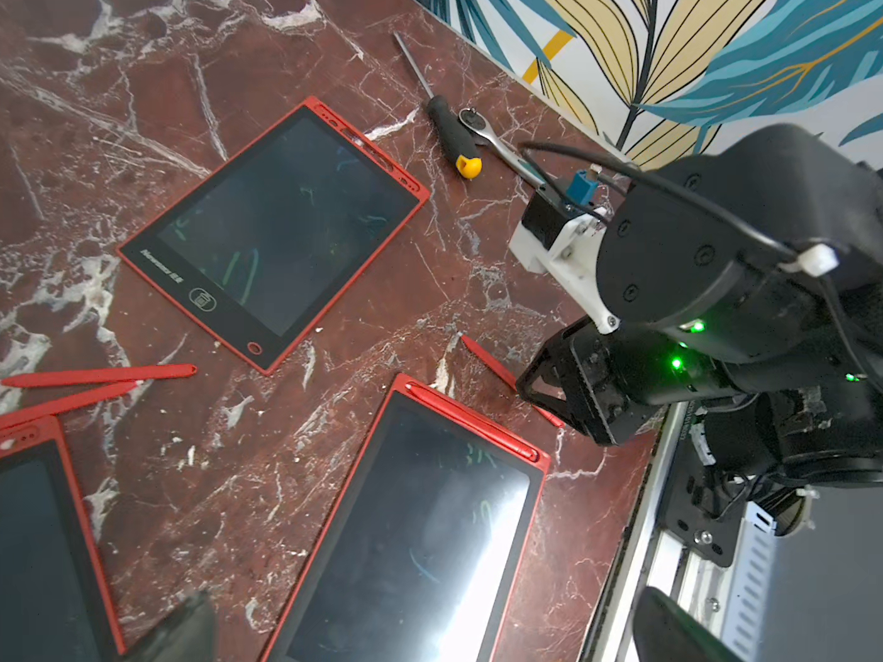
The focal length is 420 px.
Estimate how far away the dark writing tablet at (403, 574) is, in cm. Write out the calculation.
Physical size ≈ 14.1 cm
Opposite edges: (321, 535), (500, 621)
Size in the image = √((500 − 321)² + (621 − 535)²) = 199 px
Depth = focal length × physical size ÷ size in the image = 420 × 14.1 ÷ 199 = 29.8 cm
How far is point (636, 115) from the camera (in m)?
0.523
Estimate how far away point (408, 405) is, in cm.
33.6
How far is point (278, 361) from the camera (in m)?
0.321
